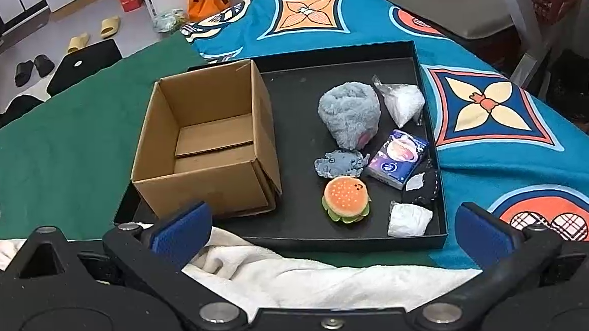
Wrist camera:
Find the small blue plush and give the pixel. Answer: [339, 165]
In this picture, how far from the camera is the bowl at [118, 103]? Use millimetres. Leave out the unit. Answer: Bowl not visible.
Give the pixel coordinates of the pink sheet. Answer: No pink sheet in view.
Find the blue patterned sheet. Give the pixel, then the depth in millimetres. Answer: [515, 143], 439 mm
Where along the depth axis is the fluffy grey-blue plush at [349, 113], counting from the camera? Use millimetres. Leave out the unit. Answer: 437
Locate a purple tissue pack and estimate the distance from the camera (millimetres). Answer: [398, 159], 425 mm
